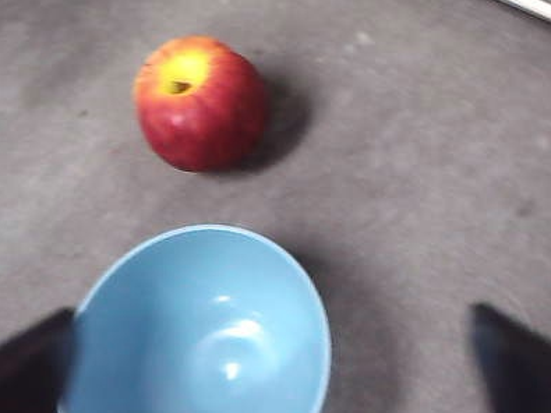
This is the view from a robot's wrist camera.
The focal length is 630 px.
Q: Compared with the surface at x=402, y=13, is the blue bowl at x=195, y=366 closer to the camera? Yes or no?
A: yes
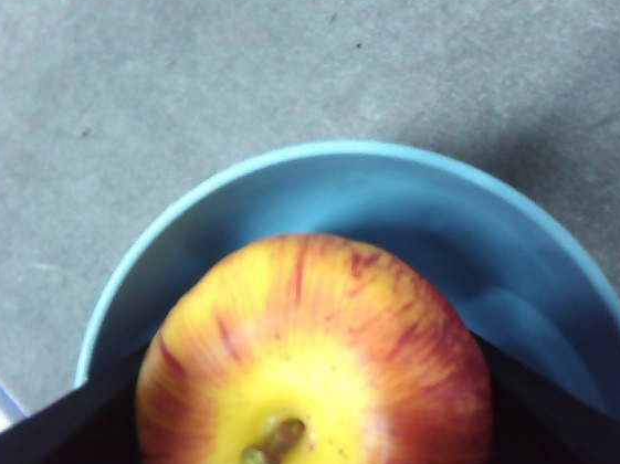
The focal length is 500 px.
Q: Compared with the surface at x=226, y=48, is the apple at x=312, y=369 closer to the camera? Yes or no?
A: yes
